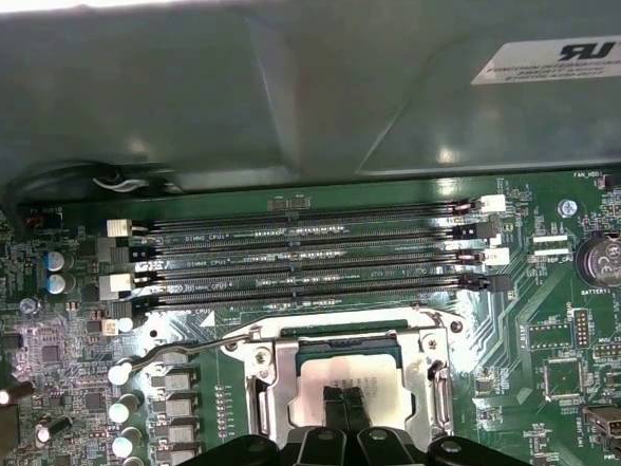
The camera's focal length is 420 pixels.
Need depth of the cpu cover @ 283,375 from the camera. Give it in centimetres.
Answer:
The depth is 16.5 centimetres.
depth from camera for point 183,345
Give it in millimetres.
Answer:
Roughly 170 millimetres from the viewpoint.
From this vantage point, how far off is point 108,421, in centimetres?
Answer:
The depth is 17.1 centimetres.
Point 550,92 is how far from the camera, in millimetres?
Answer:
84 millimetres or so.
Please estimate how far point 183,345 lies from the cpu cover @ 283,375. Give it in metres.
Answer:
Around 0.043 metres, point to point.
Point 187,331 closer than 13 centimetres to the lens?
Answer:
No.
